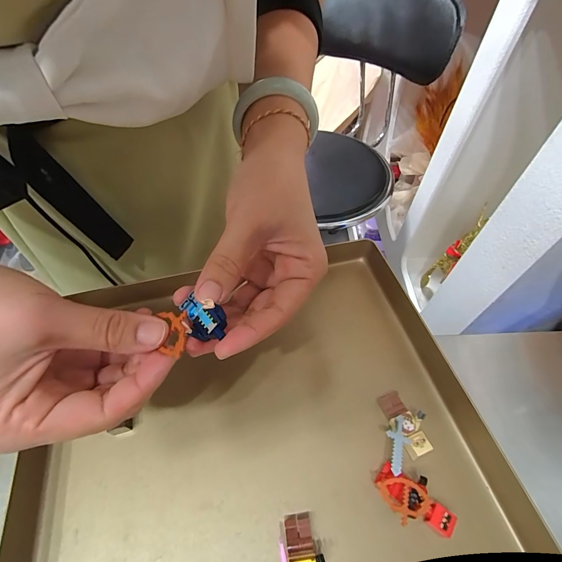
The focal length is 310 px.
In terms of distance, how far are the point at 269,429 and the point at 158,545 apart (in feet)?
0.292

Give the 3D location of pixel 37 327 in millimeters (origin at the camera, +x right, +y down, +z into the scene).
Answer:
(-100, 19, 127)

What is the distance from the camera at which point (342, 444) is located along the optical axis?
213 mm

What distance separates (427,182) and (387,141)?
296mm

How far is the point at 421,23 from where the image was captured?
2.084 ft

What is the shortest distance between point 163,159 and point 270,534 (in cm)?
33.2

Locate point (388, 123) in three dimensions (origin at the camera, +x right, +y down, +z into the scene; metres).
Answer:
(0.292, -0.428, 0.846)

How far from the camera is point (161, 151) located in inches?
12.52

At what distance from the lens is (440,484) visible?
0.663ft

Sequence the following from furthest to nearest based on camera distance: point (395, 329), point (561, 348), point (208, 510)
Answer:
point (561, 348) > point (395, 329) > point (208, 510)

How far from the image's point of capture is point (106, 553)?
17.9 cm

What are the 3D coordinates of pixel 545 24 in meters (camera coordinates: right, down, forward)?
(0.386, -0.374, 0.453)

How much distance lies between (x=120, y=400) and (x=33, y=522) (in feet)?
0.393

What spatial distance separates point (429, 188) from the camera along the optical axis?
67.2cm

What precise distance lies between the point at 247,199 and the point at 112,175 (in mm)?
217

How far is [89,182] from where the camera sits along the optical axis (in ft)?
0.989

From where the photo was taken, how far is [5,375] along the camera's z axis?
0.415 feet

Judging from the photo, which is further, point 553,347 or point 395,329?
point 553,347

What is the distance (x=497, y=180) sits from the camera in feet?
2.182

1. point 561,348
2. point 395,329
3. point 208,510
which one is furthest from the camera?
point 561,348

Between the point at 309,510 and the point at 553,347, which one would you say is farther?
the point at 553,347

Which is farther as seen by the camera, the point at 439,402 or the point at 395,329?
the point at 395,329

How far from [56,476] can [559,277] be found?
588mm
